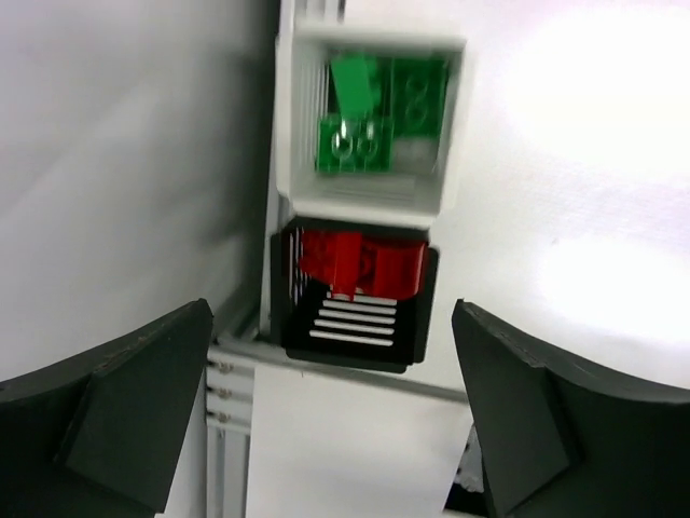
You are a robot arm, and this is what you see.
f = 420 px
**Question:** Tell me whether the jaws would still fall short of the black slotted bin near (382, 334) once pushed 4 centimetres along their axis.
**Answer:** yes

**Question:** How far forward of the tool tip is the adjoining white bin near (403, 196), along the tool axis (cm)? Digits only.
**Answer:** 9.0

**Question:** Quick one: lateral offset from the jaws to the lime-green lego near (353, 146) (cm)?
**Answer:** right: 1.0

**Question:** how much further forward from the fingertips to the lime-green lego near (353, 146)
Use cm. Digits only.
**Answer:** 13.6

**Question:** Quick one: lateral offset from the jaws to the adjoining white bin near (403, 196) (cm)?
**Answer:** right: 3.7

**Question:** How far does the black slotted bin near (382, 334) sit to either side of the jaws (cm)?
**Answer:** right: 2.7

